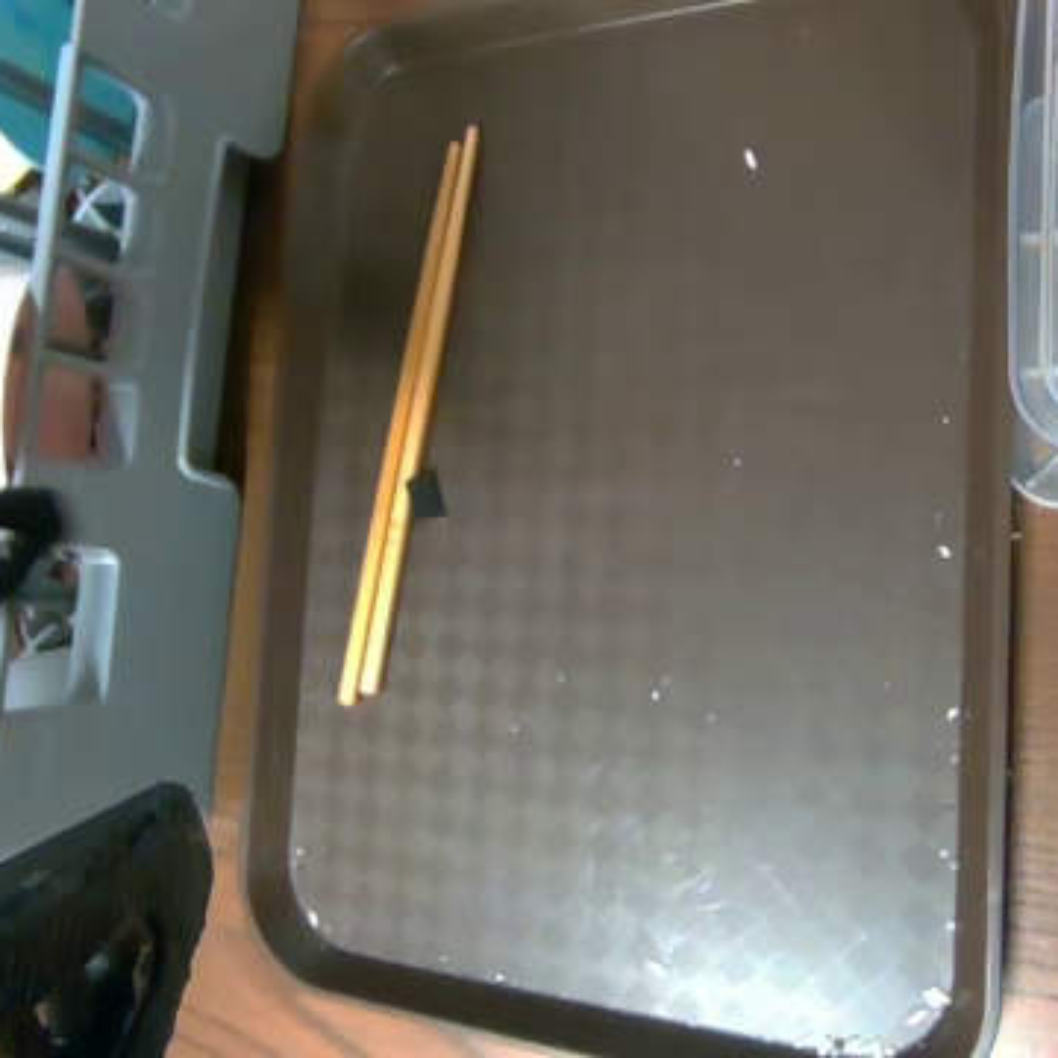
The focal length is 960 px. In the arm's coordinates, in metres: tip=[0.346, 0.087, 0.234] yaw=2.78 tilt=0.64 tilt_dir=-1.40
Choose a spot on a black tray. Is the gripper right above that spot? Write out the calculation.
Black tray: pixel (630, 847)
Spot straight below the gripper: (922, 711)
Error right in the picture ≈ -0.104 m
Error up in the picture ≈ -0.052 m
Picture right, in the arm's axes = (cos(yaw), sin(yaw)) = (cos(2.78), sin(2.78)) = (-0.935, 0.354)
Picture up, in the arm's axes = (-sin(yaw), cos(yaw)) = (-0.354, -0.935)
Move = error right × picture right + error up × picture up = -0.104 × (-0.935, 0.354) + (-0.052) × (-0.354, -0.935) = (0.116, 0.012) m
New position = tip + move = (0.346, 0.087) + (0.116, 0.012) = (0.462, 0.099) m
Distance to move = √(0.116² + 0.012²) = 0.117 m
Lined up (within 0.02 m)? 0.117 ≥ 0.02, so no
